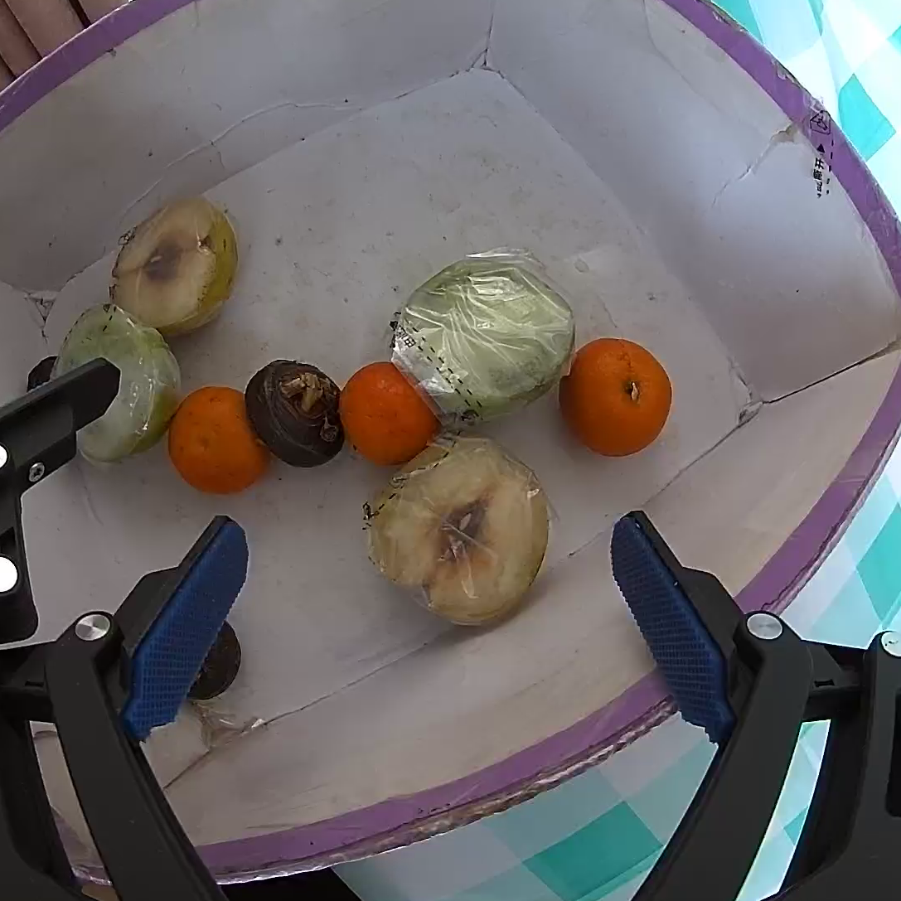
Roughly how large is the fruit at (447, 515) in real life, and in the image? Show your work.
Real size ≈ 6.0 cm
Opposite edges: (396, 476), (532, 580)
Size in pixels = √((532 - 396)² + (580 - 476)²) = 171 px
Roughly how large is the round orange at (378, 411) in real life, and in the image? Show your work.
Real size ≈ 3.5 cm
Opposite edges: (350, 378), (415, 454)
Size in pixels = √((415 - 350)² + (454 - 378)²) = 100 px
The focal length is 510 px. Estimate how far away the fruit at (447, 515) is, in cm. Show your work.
Depth = focal length · real size / size in pixels = 510 · 6.0 / 171 = 17.9 cm
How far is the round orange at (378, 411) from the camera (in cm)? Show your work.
Depth = focal length · real size / size in pixels = 510 · 3.5 / 100 = 17.9 cm
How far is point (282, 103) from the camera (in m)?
0.217
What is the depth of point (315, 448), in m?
0.180
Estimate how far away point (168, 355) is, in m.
0.176
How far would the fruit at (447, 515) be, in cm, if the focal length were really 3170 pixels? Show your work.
Depth = focal length · real size / size in pixels = 3170 · 6.0 / 171 = 111.2 cm
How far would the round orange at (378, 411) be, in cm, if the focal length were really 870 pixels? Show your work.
Depth = focal length · real size / size in pixels = 870 · 3.5 / 100 = 30.4 cm
